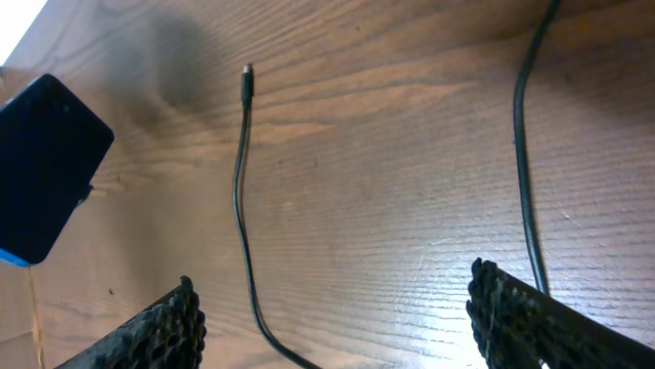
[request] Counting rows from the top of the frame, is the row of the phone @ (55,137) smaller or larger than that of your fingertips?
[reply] Smaller
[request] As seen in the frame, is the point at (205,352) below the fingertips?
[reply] Yes
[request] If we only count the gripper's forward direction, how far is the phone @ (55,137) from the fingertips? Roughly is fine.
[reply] 7 in
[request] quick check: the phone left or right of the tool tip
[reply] Left
